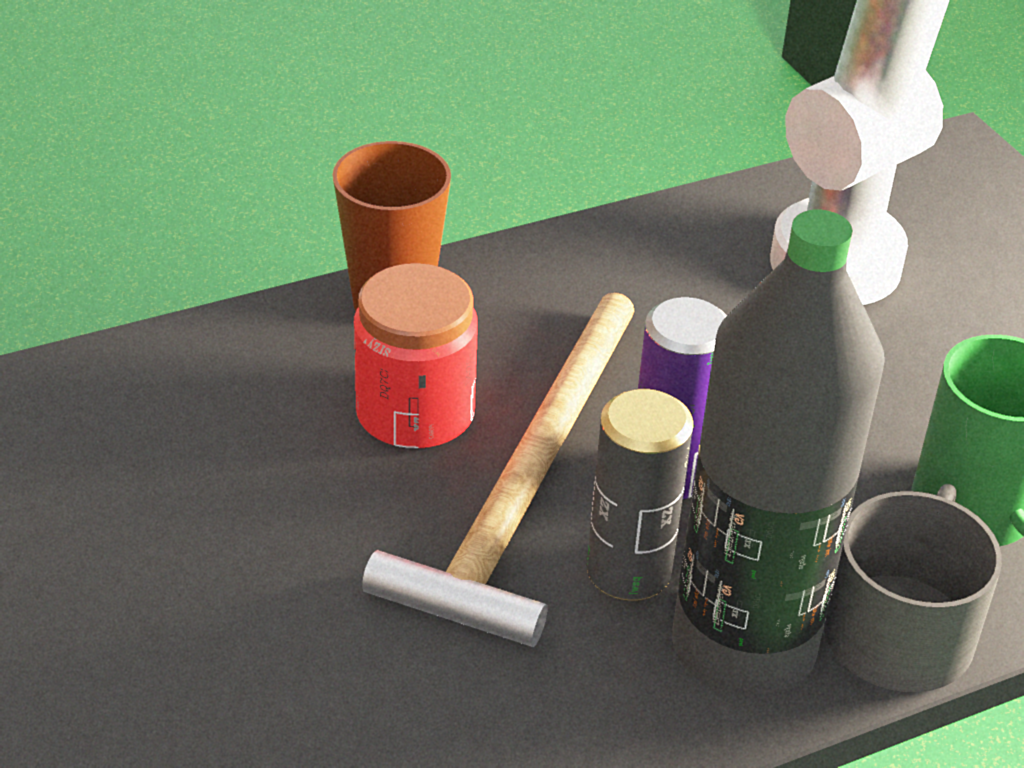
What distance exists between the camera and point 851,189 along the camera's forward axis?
4.286 ft

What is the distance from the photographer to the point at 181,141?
8.755 ft

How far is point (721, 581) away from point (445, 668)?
0.177m

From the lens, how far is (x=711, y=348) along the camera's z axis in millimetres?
1112

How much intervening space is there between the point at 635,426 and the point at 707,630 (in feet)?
0.409

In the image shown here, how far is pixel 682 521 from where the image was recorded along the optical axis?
1185 millimetres

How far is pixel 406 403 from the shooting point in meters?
1.191

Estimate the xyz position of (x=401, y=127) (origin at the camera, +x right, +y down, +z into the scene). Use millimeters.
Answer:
(-163, -379, 2717)

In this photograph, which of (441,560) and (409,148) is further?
(409,148)

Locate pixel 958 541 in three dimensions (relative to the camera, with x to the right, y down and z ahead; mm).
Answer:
(269, 95, 1110)

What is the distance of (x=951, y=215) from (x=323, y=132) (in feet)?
4.656

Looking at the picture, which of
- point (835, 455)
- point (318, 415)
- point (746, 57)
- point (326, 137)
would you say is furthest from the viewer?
point (746, 57)

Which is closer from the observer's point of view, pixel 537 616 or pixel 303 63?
pixel 537 616

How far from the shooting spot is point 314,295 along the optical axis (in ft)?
4.401

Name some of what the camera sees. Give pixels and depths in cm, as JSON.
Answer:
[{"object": "can", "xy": [638, 493], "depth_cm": 106.6}, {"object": "bottle", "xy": [777, 468], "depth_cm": 95.6}]

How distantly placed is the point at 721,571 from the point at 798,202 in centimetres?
45.3

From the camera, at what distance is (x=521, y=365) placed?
4.241ft

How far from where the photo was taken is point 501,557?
1155 mm
